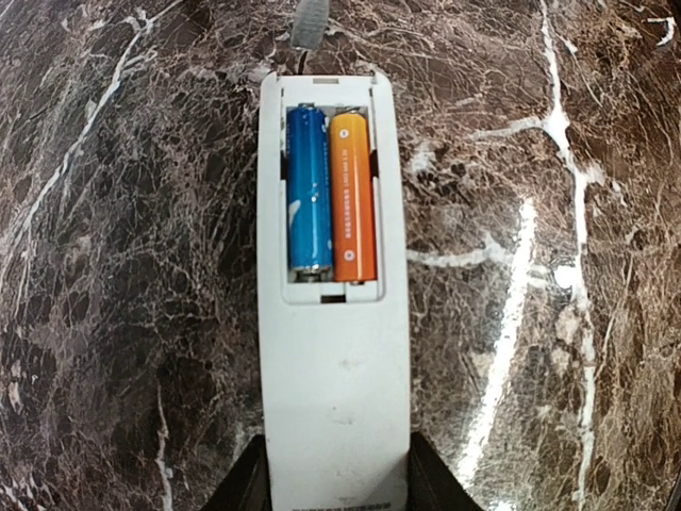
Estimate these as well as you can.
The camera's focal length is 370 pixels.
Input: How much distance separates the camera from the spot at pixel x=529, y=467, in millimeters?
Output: 109 millimeters
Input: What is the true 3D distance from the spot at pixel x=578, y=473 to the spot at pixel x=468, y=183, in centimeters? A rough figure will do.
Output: 13 centimeters
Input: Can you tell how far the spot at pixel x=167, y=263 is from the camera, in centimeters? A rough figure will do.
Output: 13 centimeters
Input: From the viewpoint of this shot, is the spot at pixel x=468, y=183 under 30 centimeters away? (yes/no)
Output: Yes
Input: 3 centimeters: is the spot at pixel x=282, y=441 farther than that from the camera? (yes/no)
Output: Yes
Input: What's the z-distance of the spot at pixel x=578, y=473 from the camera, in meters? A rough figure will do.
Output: 0.11 meters
